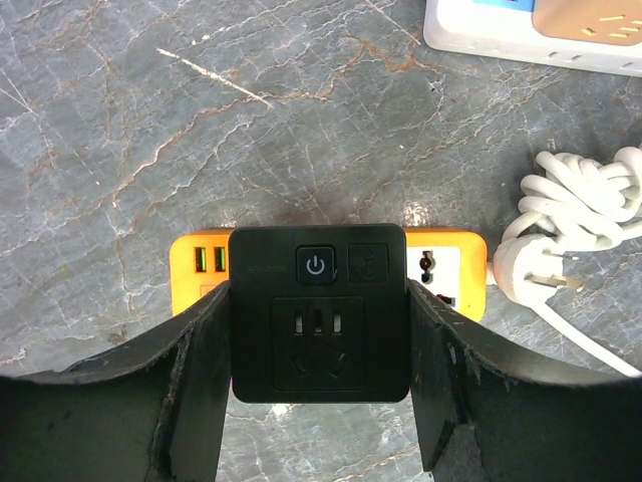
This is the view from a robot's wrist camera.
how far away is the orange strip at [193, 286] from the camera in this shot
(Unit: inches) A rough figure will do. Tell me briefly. The camera is 7 inches from the orange strip at [193, 286].
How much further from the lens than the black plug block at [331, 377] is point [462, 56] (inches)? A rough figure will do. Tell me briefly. Something like 4 inches.
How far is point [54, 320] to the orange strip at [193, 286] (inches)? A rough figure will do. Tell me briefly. Estimated: 4 inches.
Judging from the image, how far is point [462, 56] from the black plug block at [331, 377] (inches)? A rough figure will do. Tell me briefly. 7 inches or so.
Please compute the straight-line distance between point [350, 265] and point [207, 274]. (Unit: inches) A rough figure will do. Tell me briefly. 4 inches
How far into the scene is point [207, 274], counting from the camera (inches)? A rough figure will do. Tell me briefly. That's 7 inches.
